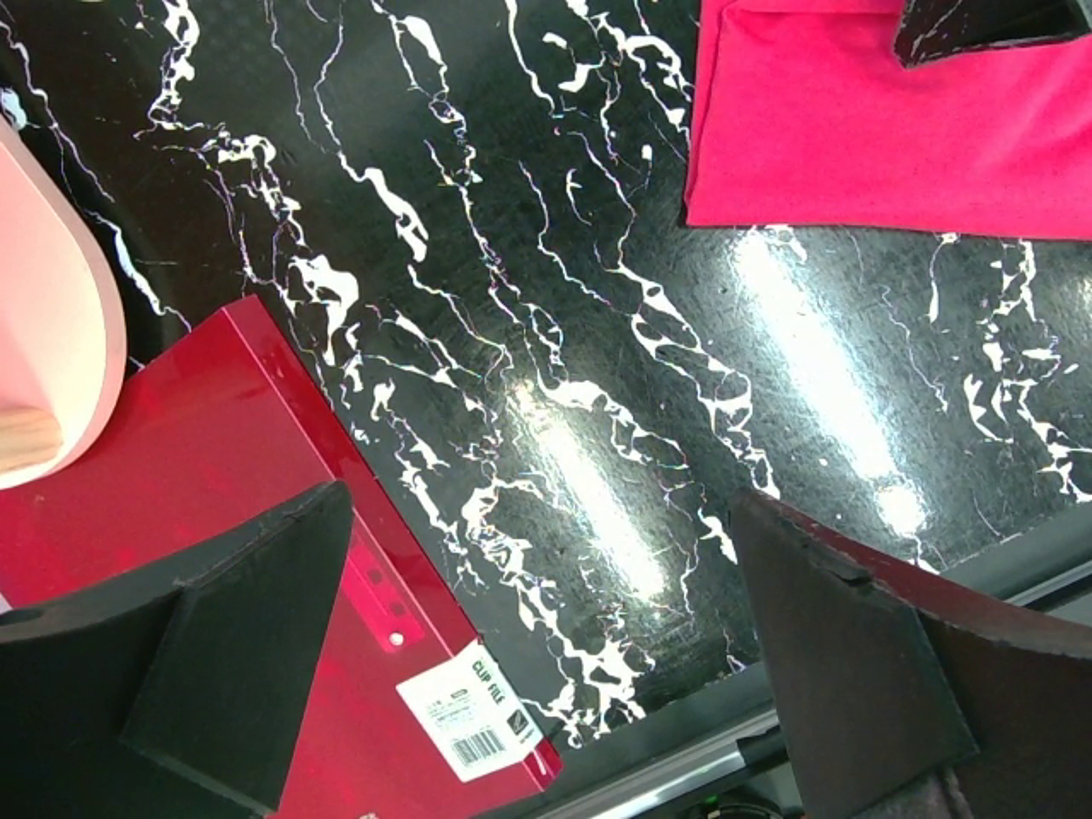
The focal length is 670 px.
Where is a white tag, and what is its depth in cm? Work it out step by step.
Location: (464, 703)
Edges: (439, 666), (506, 765)
Size in the image = √((506 - 439)² + (765 - 666)²) = 120 px
True size ≈ 6.9 cm
Distance from the camera = focal length × true size / size in the image = 670 × 6.9 / 120 = 38.5 cm
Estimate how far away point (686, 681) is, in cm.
36.4
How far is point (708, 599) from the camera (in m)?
0.354
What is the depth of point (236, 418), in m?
0.355
